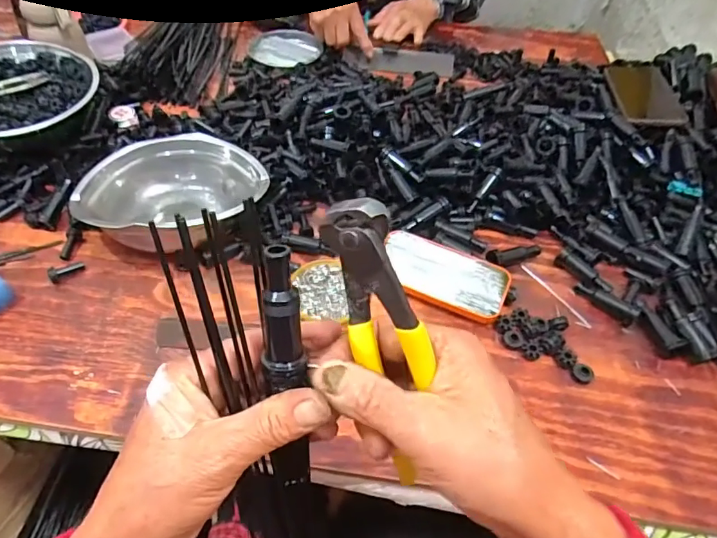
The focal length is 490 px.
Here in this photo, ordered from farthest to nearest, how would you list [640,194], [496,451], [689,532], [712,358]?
1. [640,194]
2. [712,358]
3. [689,532]
4. [496,451]

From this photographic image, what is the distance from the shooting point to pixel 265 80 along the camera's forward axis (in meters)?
0.807

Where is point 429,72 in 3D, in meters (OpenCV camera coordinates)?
(0.119, -0.335, 0.848)

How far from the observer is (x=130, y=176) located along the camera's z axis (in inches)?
22.36

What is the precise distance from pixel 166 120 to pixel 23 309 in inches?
13.95

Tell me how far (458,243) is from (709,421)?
29.0 centimetres

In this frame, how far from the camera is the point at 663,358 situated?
53.0 cm

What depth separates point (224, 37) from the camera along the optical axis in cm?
92.8

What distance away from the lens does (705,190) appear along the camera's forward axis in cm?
68.8

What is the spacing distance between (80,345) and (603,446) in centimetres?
51.0

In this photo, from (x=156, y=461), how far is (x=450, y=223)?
1.501ft

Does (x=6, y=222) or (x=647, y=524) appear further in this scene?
(x=6, y=222)

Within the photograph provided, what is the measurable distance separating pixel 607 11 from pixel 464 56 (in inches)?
38.86

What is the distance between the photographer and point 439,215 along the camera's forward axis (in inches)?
23.94

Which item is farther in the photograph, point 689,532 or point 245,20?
point 245,20

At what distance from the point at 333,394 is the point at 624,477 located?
0.338 meters

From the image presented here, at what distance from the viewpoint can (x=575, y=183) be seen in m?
0.657

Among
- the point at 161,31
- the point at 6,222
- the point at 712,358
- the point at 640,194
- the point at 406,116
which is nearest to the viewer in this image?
the point at 712,358

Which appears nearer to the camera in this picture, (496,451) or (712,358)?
(496,451)

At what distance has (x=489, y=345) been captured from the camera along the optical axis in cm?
52.7

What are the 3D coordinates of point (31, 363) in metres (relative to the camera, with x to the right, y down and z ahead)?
(-0.326, 0.094, 0.459)

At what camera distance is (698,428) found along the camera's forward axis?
1.590 ft

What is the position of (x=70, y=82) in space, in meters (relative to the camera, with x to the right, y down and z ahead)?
(-0.415, -0.269, 0.668)
